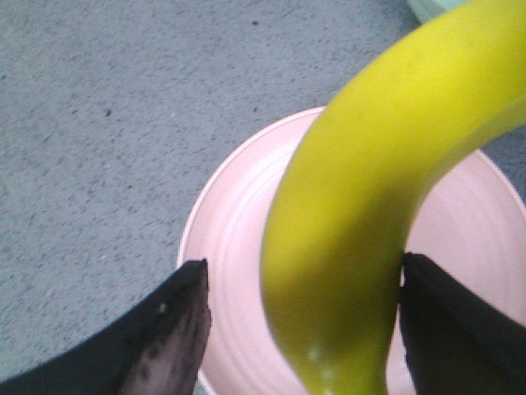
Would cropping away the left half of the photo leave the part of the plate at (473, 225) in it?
yes
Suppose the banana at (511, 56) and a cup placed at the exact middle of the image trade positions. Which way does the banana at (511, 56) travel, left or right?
left
